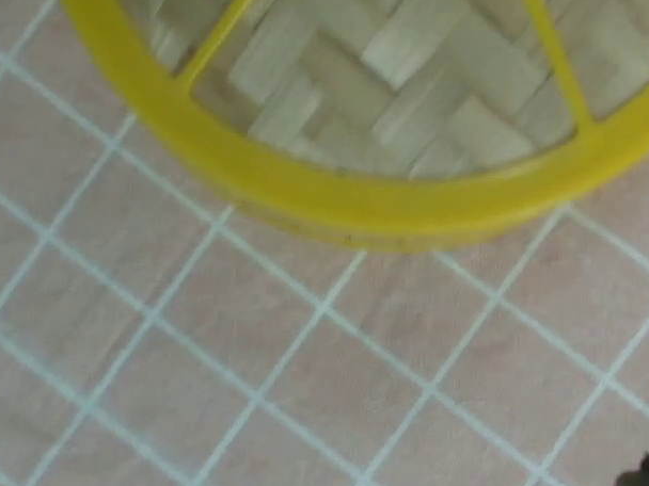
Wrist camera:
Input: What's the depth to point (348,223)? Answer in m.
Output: It's roughly 0.281 m from the lens.
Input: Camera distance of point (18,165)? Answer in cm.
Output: I'd say 36.6 cm.
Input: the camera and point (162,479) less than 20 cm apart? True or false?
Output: False.
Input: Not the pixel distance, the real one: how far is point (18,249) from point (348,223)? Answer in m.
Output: About 0.147 m.
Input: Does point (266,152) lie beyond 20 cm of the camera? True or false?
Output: True.
